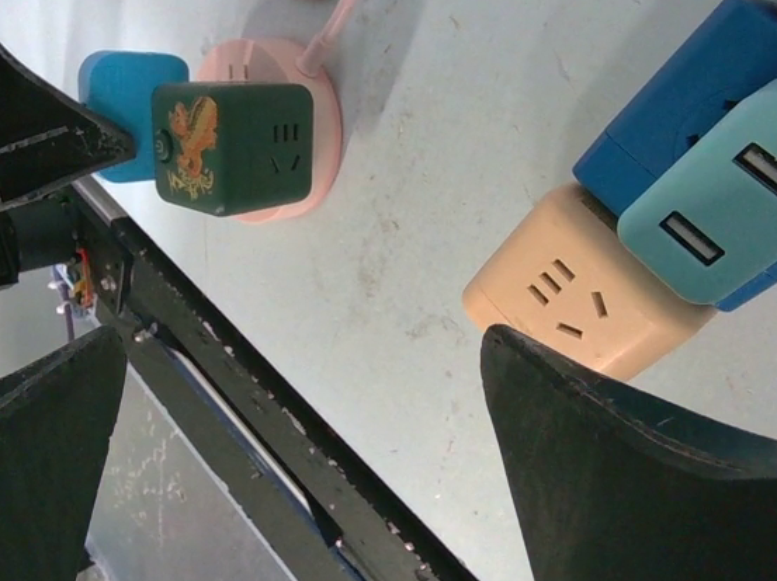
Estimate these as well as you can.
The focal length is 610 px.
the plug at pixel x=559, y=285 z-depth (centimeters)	18.7
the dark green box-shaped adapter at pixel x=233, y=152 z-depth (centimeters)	25.9
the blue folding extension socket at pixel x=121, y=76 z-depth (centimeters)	29.6
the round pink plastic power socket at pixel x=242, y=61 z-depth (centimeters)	32.1
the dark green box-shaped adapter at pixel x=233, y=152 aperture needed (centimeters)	7.3
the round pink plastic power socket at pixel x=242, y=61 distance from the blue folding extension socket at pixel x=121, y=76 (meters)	0.064
